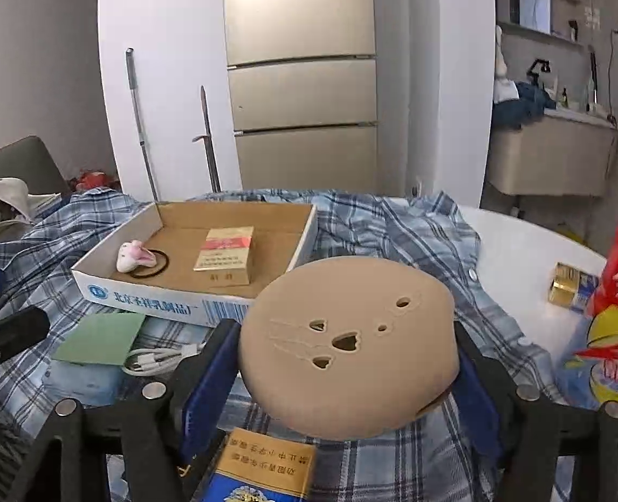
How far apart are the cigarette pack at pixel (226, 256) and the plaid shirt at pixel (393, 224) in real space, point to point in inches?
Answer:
7.1 in
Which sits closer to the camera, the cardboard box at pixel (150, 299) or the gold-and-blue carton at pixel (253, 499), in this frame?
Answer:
the gold-and-blue carton
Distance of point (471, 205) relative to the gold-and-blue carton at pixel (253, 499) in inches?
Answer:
57.5 in
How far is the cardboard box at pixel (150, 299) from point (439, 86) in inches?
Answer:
48.6 in
